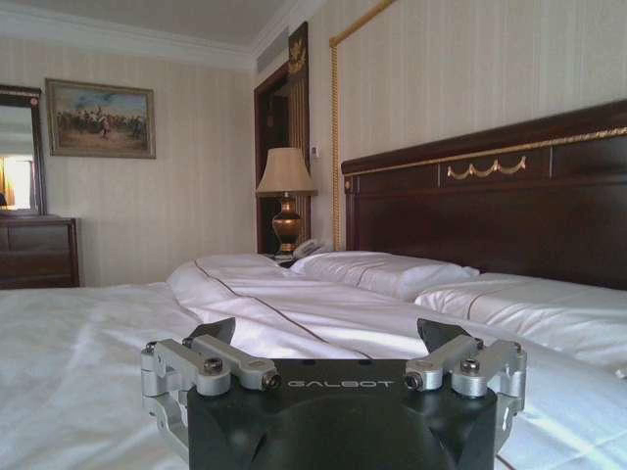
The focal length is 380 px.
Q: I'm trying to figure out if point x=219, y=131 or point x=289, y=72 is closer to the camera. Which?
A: Point x=289, y=72.
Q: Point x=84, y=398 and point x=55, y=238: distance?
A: 2.54 m.
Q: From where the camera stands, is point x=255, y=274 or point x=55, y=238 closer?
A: Point x=255, y=274.
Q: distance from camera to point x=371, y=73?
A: 2.06 m.
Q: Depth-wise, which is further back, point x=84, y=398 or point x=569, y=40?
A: Point x=569, y=40.
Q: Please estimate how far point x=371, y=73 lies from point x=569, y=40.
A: 1.04 m.
